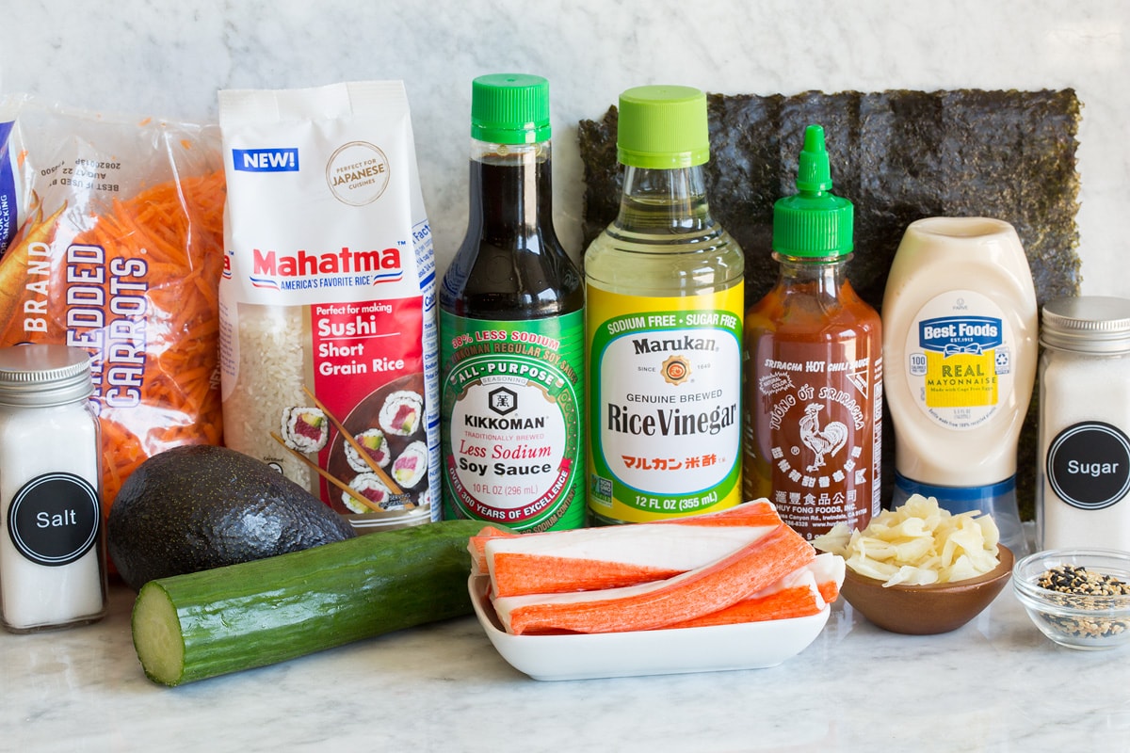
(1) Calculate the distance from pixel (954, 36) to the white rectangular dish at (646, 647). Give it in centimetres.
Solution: 31.1
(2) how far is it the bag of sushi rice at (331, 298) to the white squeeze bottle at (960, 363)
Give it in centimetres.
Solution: 26.4
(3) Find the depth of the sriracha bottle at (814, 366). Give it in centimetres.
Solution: 81.9
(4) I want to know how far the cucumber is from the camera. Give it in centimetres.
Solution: 74.7
